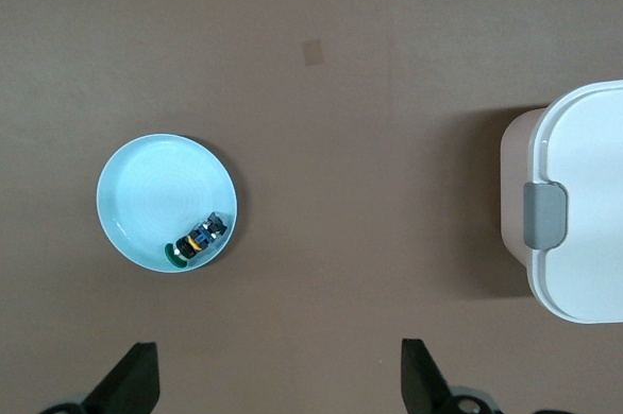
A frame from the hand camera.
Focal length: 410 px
The off-center distance of the blue plate at (155, 200) from the gripper centerline is 0.19m to the left.
According to the wrist camera, the blue plate at (155, 200) sits relative to the claw's center line at 0.02m up.
Depth-wise, along the approach, the blue plate at (155, 200) lies in front of the fingers by 0.39m.
